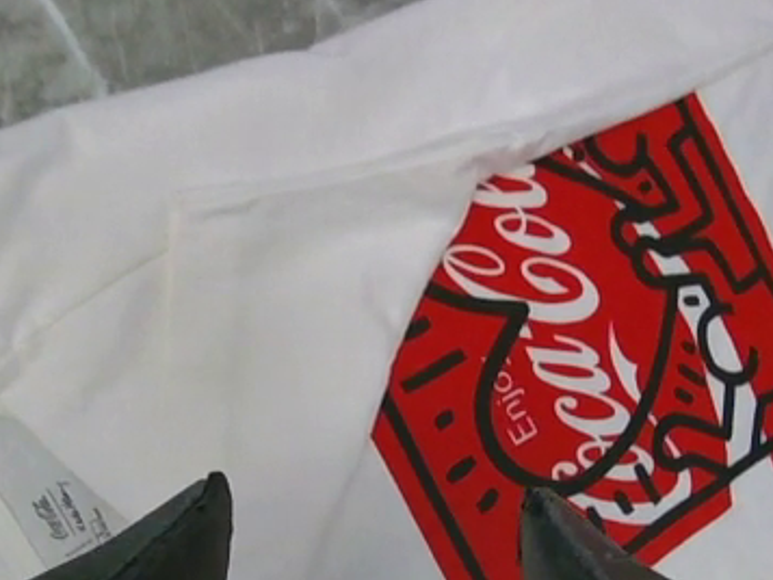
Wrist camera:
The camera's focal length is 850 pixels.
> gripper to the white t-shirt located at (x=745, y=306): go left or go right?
right
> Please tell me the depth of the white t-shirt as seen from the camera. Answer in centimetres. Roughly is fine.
around 44 centimetres
